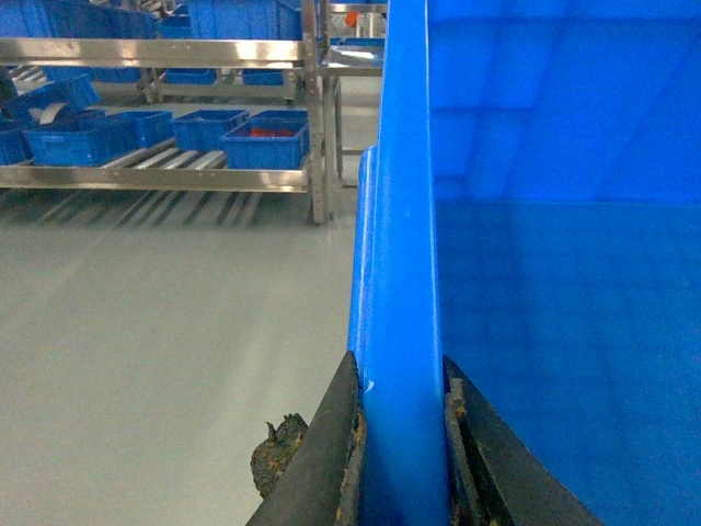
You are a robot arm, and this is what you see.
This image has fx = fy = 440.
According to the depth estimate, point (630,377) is 24.7 cm from the camera.
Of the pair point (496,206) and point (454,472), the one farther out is point (496,206).
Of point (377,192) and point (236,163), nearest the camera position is point (377,192).
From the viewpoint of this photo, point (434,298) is 9.9 cm away.
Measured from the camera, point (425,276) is 10.2 cm away.
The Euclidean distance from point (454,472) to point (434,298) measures 3.6 cm.
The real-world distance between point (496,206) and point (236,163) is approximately 177.1 cm.
